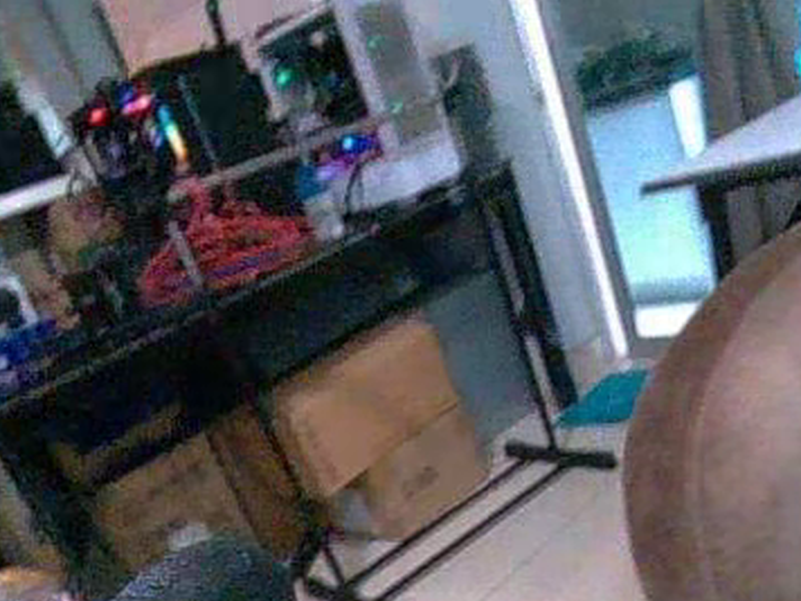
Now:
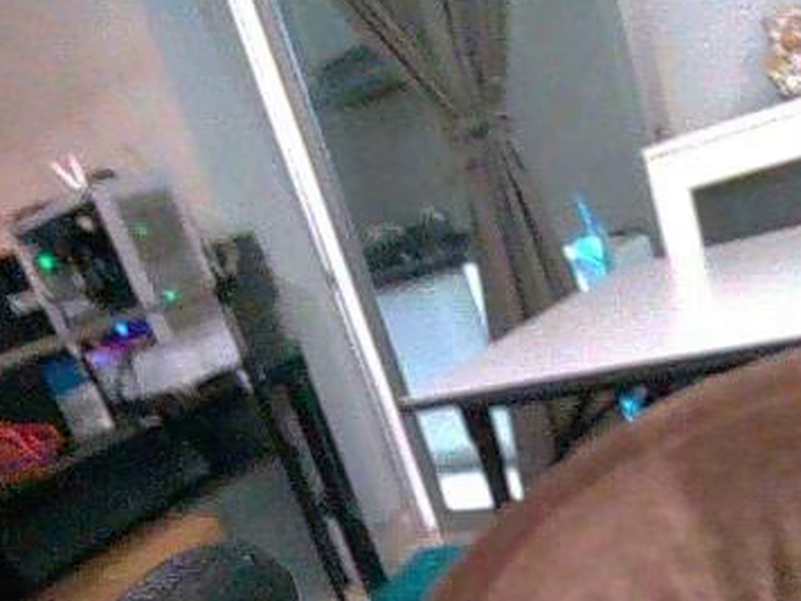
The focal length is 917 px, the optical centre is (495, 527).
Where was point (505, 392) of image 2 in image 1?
[743, 170]
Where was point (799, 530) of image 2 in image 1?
out of view
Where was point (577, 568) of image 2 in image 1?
out of view
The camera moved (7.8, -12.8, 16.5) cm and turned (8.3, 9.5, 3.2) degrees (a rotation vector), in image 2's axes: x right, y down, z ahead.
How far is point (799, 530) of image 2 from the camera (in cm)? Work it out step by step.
Same point in image 1: out of view, so can't triangulate
Depth by eye ~ 69.9 cm
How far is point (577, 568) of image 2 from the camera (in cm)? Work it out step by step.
Same point in image 1: out of view, so can't triangulate
Depth by eye ~ 70.9 cm
